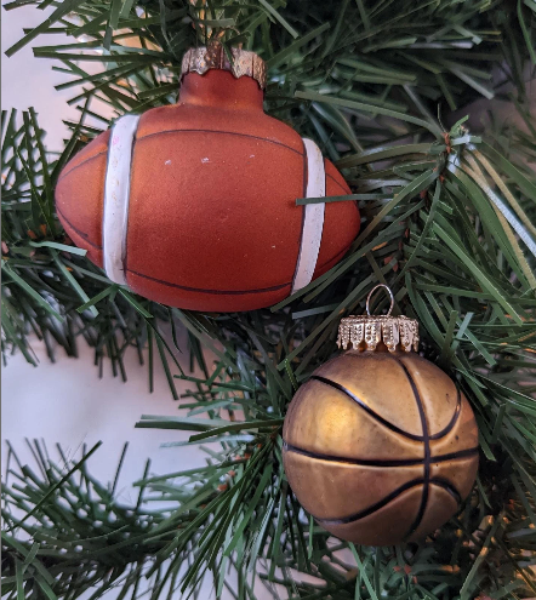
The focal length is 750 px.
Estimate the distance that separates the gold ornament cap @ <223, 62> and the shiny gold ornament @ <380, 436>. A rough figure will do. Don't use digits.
Ninety-three millimetres.

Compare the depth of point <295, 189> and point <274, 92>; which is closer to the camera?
Point <295, 189>.

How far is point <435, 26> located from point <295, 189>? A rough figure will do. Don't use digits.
Seventy millimetres.

